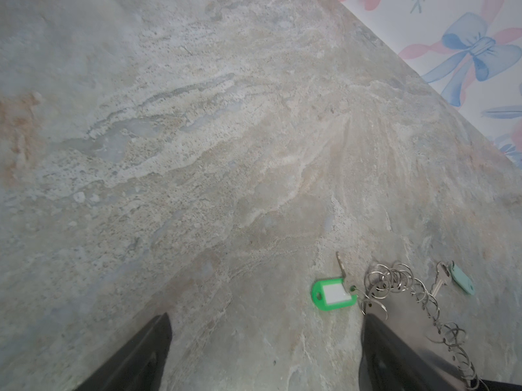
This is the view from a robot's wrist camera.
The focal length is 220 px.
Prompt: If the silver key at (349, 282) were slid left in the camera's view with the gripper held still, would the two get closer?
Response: Yes.

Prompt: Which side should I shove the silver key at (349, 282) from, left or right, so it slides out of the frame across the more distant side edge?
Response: Right.

